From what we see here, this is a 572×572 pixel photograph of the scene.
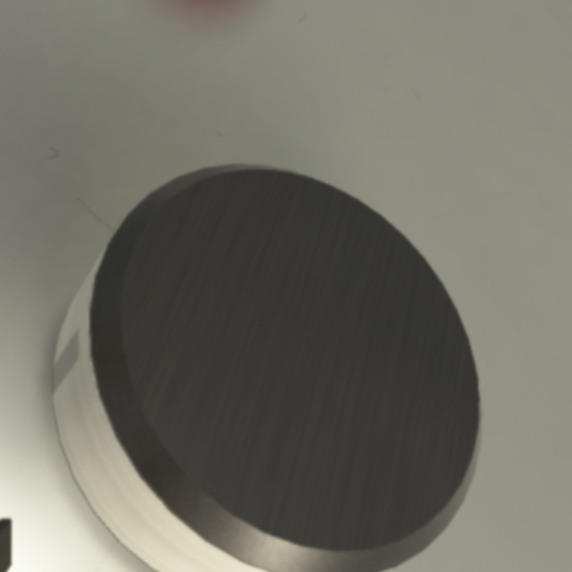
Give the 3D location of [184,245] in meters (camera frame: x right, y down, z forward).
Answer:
(-0.019, -0.007, 0.141)

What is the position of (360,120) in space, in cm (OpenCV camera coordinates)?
(2.3, -5.1, 23.8)

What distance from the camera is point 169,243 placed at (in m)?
0.139

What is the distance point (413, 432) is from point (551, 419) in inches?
3.47

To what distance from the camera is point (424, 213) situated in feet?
0.764

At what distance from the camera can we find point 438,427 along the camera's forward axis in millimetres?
150

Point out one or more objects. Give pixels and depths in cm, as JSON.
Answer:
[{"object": "can", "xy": [266, 387], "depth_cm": 13.6}]

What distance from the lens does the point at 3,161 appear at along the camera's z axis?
0.563 feet

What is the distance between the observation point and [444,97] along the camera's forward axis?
26.6cm

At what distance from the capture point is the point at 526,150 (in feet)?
0.903

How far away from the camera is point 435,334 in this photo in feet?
0.530

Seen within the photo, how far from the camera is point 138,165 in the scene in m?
0.189
